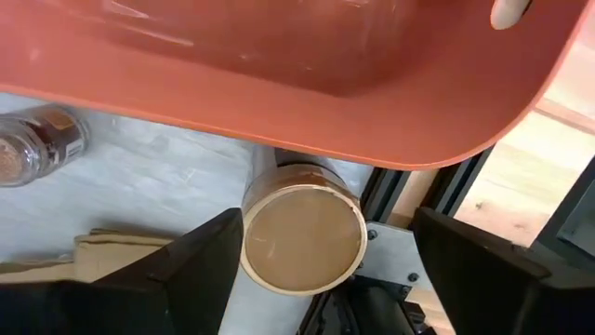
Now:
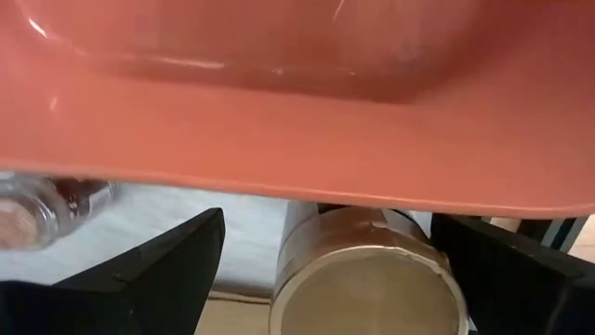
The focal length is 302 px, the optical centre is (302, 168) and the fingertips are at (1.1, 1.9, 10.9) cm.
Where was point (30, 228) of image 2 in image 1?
[15, 164]
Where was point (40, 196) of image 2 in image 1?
[25, 138]
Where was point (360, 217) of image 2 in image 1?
[305, 169]
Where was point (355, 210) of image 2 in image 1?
[302, 166]
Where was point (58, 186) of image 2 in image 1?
[37, 133]
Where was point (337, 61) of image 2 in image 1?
[296, 56]
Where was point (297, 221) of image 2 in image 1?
[261, 171]
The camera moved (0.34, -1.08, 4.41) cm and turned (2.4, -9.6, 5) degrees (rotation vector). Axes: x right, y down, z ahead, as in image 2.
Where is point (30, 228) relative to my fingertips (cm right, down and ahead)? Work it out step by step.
Match in image 1: (15, 164)
Lens distortion: small
Without the rotation = (15, 164) rotated by (-2.4, 9.6, -5) degrees = (99, 196)
Disparity in x = 99 − 30 = 69 px
Pixels from centre = 99 − 302 = -203 px
Depth = (focal length × move right − pixels from centre × move ahead) / disparity = (302 × 0.34 − (-203) × 4.41) / 69 = (102.68 − (-895.23)) / 69 = 997.91 / 69 = 14.5 cm
Right of the camera ≈ -13.3 cm
Down from the camera ≈ 2.9 cm
From the fingertips = (right, down, depth) − fingertips = (-13.3, 2.9, 14.5) − (1.1, 1.9, 10.9) = (-14.4, 1.0, 3.6) cm
Between the fingers? no
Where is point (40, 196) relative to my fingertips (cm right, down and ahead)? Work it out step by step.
Match in image 1: (25, 138)
Lens distortion: small
Without the rotation = (25, 138) rotated by (-2.4, 9.6, -5) degrees = (106, 173)
Disparity in x = 106 − 40 = 66 px
Pixels from centre = 106 − 302 = -196 px
Depth = (focal length × move right − pixels from centre × move ahead) / disparity = (302 × 0.34 − (-196) × 4.41) / 66 = (102.68 − (-864.36)) / 66 = 967.04 / 66 = 14.7 cm
Right of the camera ≈ -12.9 cm
Down from the camera ≈ 1.4 cm
From the fingertips = (right, down, depth) − fingertips = (-12.9, 1.4, 14.7) − (1.1, 1.9, 10.9) = (-14.0, -0.5, 3.8) cm
Between the fingers? no
